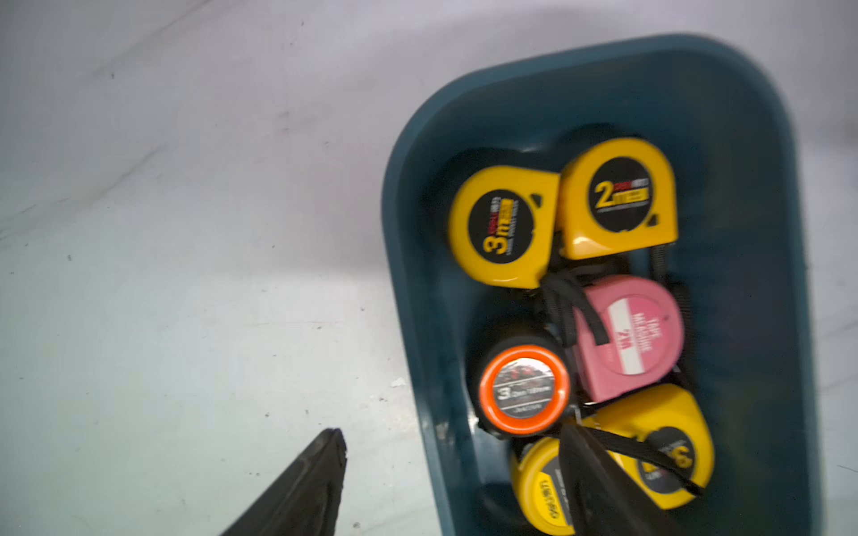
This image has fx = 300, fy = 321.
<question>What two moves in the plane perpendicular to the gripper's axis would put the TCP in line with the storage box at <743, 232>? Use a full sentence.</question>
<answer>The sideways and vertical offset from the gripper's axis to the storage box at <743, 232> is 0.140 meters right and 0.040 meters up.</answer>
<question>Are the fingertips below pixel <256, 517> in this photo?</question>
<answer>No.</answer>
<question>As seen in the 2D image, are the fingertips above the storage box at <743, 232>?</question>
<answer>No.</answer>
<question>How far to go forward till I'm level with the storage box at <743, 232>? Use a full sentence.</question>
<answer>Moving straight along its axis, the tool tip reaches the level of the storage box at <743, 232> after 0.067 meters.</answer>
